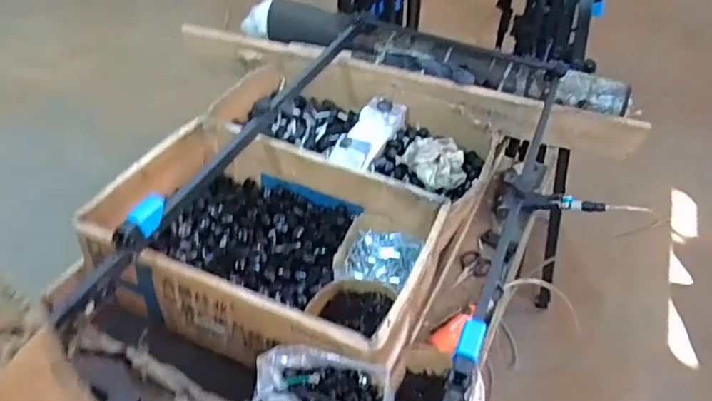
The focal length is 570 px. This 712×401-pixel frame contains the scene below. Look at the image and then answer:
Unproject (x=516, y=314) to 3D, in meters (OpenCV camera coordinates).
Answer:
(0.509, 0.361, 1.813)

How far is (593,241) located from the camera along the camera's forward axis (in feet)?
6.339

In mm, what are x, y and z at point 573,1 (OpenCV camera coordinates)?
(496, -453, 1303)

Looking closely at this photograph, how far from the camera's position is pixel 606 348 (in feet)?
5.484

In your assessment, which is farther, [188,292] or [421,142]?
[421,142]

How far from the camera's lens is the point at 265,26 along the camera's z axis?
1.497 metres

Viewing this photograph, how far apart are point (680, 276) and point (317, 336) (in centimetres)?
189.3

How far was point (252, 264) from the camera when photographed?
0.996 meters

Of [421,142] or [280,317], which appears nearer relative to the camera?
[280,317]

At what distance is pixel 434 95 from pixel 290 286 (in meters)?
0.572

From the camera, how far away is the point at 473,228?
1247 mm

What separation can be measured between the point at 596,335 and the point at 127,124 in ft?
6.388

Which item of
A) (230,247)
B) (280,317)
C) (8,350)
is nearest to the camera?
(8,350)

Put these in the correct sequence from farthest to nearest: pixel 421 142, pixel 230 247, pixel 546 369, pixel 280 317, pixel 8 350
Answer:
pixel 546 369, pixel 421 142, pixel 230 247, pixel 280 317, pixel 8 350

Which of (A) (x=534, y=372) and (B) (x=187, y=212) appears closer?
(B) (x=187, y=212)

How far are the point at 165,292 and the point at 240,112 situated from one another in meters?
0.570

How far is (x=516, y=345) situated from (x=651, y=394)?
382 mm

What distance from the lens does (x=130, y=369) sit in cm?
67.1

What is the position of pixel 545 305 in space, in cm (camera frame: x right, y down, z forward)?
(60.1, 33.2, 181.1)

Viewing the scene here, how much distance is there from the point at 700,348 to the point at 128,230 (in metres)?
2.022

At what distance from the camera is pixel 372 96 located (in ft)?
4.437

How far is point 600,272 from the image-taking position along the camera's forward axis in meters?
1.881

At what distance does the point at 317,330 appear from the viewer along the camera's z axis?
762mm
